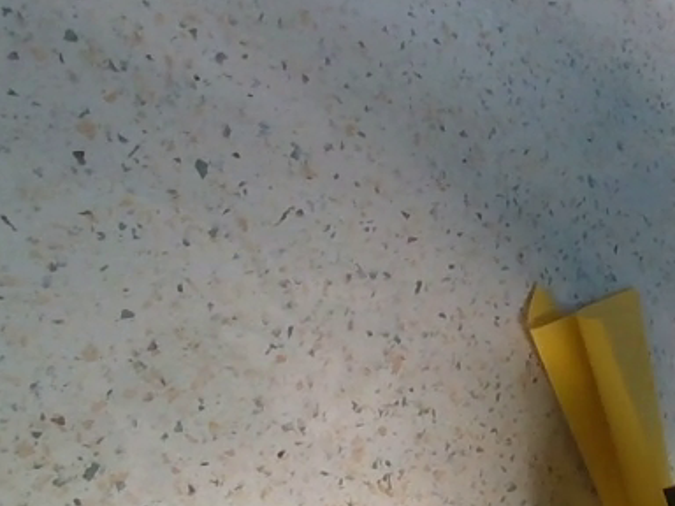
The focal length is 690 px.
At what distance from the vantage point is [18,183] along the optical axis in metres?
0.15

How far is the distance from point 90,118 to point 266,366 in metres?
0.07

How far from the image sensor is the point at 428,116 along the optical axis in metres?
0.22

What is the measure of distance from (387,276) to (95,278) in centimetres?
8.1

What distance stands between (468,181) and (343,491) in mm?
105

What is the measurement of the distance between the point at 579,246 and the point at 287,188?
12.4 centimetres

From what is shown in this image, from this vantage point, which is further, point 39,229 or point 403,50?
point 403,50

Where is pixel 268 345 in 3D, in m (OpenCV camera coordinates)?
(-0.018, 0.024, 0.177)

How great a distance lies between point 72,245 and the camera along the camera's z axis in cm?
15.4

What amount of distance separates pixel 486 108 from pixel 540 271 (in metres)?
0.06

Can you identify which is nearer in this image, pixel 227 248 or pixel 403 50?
pixel 227 248

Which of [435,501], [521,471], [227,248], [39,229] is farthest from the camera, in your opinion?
[521,471]

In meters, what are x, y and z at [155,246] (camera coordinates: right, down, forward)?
(-0.042, -0.001, 0.164)

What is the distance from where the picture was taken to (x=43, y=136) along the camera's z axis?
15.4cm

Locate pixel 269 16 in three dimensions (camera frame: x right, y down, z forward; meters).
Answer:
(-0.017, -0.062, 0.189)

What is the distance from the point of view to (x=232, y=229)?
0.18 m

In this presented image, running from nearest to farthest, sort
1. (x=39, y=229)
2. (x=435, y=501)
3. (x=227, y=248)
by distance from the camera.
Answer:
(x=39, y=229)
(x=227, y=248)
(x=435, y=501)

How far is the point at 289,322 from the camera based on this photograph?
0.595 ft

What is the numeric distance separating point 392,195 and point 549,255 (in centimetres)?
7.2

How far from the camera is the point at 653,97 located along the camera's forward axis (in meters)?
0.29

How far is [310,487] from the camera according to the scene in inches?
7.04

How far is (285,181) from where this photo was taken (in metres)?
0.18

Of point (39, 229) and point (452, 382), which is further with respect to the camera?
point (452, 382)
